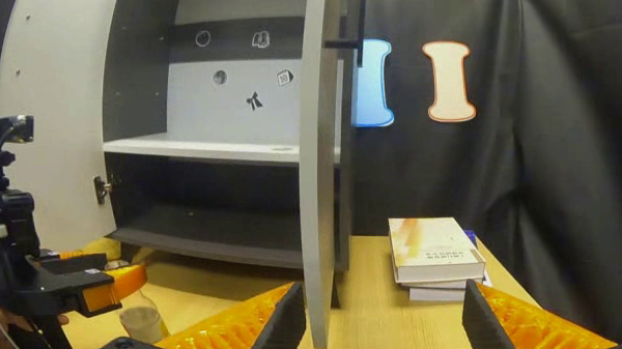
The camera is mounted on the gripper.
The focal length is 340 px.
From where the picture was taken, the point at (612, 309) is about 0.542 meters away.
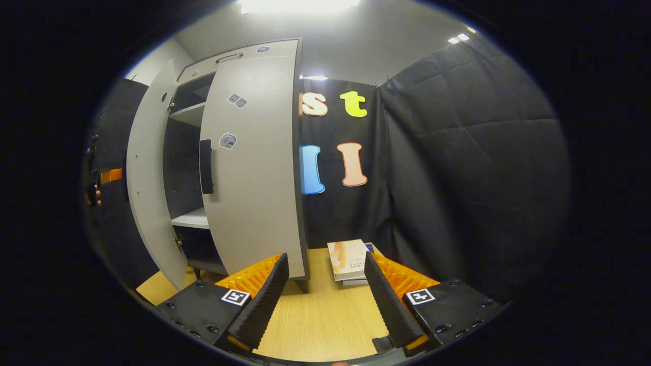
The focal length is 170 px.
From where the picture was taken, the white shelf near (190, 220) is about 0.438 meters away.
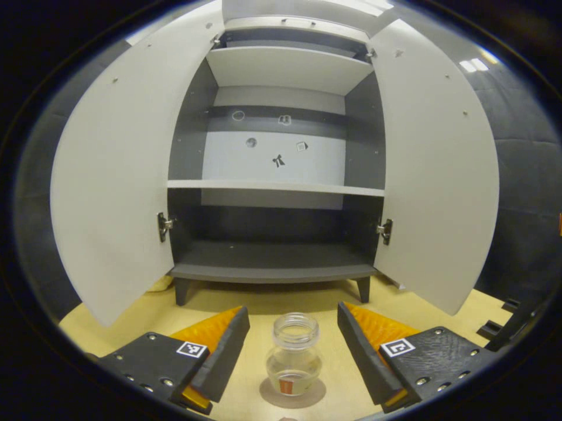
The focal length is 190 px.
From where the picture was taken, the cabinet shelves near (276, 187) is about 0.327 meters away.
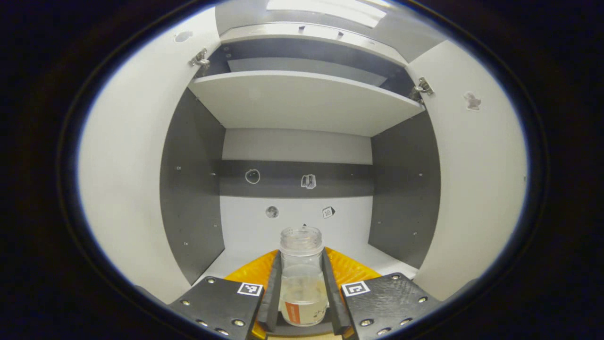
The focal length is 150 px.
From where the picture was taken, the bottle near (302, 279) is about 0.100 meters away.
